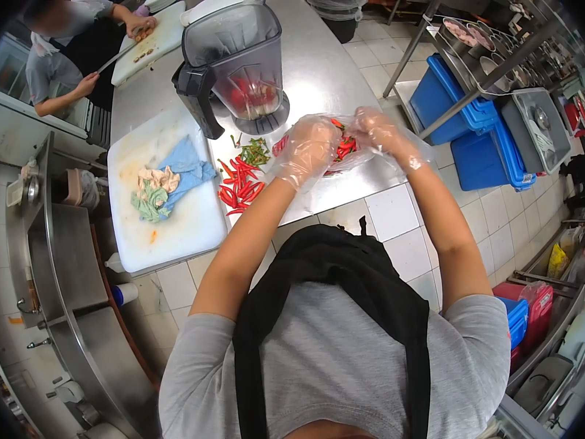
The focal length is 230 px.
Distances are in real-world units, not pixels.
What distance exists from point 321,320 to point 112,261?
1709mm

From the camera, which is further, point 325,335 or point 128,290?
point 128,290

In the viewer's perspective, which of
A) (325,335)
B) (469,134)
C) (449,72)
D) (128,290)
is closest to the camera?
(325,335)

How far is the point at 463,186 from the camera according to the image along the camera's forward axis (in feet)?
4.179

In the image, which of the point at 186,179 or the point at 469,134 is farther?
the point at 469,134

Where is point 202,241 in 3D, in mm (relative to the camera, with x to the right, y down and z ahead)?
(-202, 49, 472)

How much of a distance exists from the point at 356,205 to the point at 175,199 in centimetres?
108.4

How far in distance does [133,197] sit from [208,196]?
0.215 meters

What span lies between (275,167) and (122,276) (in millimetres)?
1636

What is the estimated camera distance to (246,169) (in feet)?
1.576

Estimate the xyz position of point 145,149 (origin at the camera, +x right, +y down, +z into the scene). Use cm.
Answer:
(-39.7, -19.0, 48.9)

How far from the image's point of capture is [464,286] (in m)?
0.233

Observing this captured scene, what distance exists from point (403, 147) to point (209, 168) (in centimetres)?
40.1

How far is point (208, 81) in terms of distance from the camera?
24.7 centimetres

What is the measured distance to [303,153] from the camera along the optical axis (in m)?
0.354

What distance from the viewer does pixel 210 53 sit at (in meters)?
0.322

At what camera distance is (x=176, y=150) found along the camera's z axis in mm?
482

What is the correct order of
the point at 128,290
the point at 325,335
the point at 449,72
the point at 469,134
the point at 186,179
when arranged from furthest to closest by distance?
the point at 128,290
the point at 469,134
the point at 449,72
the point at 186,179
the point at 325,335

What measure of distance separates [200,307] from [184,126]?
1.437ft

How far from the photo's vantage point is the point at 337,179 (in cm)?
48.6

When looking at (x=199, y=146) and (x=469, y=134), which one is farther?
(x=469, y=134)

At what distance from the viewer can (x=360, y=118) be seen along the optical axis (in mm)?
374

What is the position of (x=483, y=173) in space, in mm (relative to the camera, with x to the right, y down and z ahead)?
(1338, -323, 1125)
